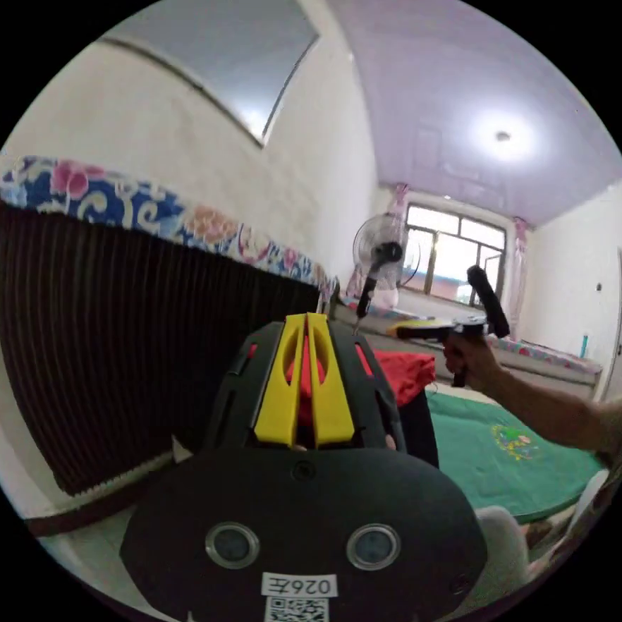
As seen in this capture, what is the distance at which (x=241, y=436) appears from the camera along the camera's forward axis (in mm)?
58

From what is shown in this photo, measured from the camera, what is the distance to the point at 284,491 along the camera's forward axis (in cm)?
3.9

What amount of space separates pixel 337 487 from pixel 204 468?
0.039m

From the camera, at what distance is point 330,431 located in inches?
2.44

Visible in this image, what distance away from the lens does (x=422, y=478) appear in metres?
0.040

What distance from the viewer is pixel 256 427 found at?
6.2 centimetres

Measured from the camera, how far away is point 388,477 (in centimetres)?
4.2

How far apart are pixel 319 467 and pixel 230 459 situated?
0.026 m

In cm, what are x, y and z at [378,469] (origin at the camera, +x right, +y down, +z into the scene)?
(1.9, 4.5, 4.4)

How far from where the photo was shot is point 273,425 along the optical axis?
6.3 centimetres

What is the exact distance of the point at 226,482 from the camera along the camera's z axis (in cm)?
3.9

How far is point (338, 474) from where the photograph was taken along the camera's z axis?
0.142 feet

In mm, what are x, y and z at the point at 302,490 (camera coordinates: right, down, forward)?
(-2, 47, 40)

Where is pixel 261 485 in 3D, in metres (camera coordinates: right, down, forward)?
(-0.013, 0.047, 0.040)
